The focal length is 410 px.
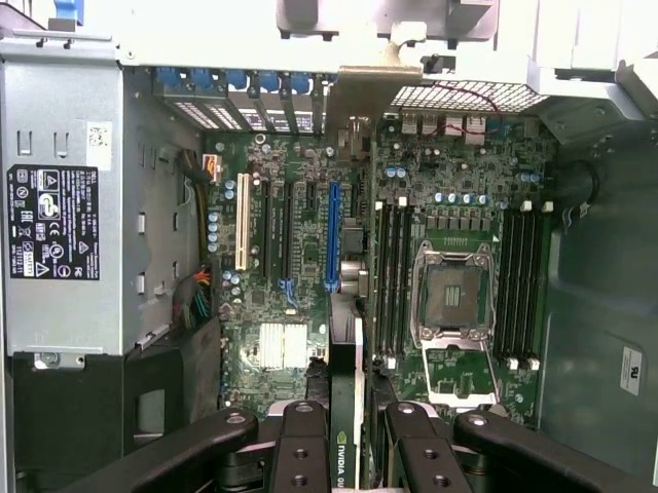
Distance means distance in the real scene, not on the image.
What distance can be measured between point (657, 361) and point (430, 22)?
0.332m

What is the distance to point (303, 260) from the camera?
1.239 feet

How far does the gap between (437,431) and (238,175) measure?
0.299 m

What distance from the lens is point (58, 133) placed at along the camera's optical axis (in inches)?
8.75

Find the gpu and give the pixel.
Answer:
[343, 456]

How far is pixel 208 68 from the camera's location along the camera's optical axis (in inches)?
8.74

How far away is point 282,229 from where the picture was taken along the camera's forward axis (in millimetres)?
374

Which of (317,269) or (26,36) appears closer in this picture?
(26,36)

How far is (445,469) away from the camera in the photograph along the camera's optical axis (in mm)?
77

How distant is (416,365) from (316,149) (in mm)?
224

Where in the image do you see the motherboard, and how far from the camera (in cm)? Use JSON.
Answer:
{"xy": [272, 307], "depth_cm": 38.0}

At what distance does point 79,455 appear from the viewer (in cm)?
23.5

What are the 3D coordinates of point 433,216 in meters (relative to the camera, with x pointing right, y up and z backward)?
(0.098, 0.033, -0.377)

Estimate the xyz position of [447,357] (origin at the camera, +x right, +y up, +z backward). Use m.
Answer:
(0.115, -0.102, -0.387)

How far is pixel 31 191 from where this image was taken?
224 millimetres

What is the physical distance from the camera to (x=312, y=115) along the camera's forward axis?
302 millimetres

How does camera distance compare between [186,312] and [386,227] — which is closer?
[186,312]

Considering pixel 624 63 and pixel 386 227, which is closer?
pixel 624 63
